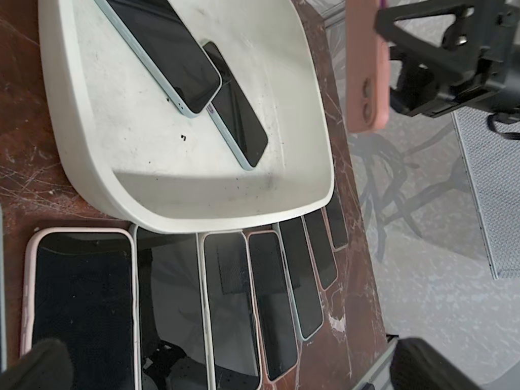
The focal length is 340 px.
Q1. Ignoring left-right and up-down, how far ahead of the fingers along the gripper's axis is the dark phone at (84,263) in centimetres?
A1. 11.9

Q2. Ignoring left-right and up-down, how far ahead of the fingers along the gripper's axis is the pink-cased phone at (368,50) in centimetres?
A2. 23.1

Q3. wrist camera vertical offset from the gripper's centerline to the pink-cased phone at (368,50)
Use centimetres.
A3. up by 3.9

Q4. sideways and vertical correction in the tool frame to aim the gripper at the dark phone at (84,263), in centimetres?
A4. left by 10.0, then down by 7.6

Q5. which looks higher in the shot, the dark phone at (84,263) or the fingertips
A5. the dark phone at (84,263)

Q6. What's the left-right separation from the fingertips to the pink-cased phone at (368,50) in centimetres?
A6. right by 11.6

